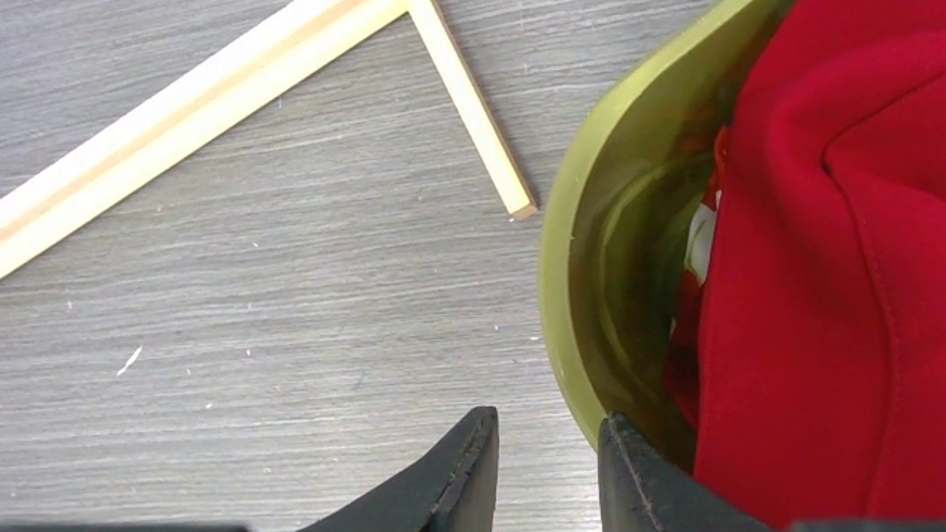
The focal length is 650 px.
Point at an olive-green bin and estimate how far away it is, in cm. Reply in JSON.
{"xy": [614, 286], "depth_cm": 21.8}
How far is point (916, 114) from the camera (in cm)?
13.8
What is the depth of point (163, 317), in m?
0.39
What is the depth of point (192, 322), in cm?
38.4
